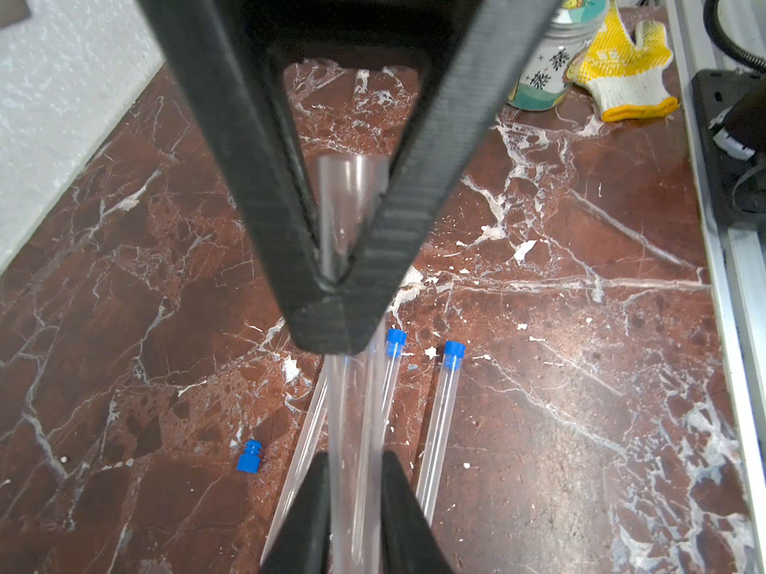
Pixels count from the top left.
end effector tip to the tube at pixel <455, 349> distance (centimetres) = 19
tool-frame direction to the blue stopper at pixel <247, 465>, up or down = down
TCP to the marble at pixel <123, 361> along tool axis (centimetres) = 18
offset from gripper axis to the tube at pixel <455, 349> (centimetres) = right by 8 / down by 8
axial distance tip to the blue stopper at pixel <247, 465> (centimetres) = 10
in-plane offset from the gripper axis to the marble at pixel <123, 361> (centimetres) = left by 22 / down by 11
